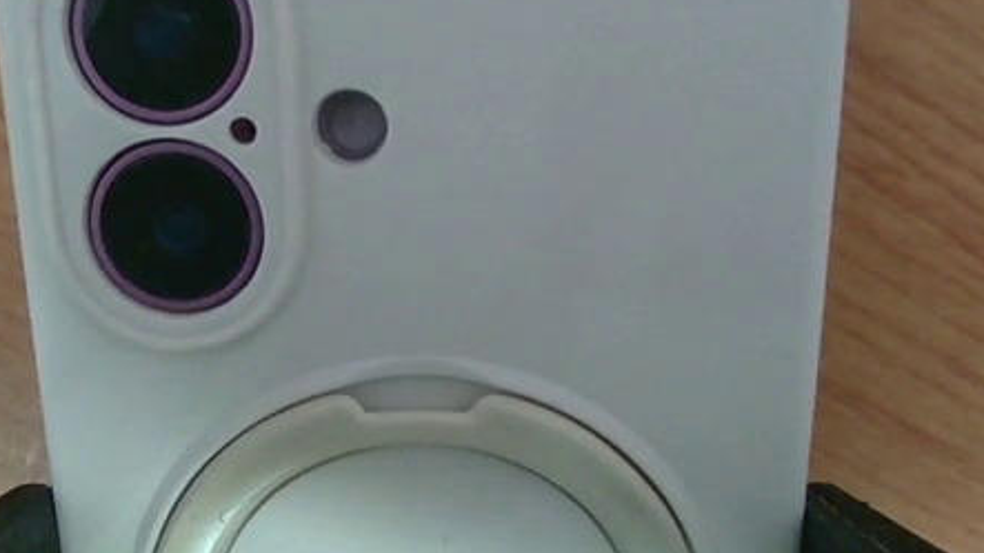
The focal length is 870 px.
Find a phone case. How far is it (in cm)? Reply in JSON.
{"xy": [454, 485], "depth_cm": 8.7}
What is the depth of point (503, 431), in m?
0.085
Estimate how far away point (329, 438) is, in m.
0.086
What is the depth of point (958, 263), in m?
0.092
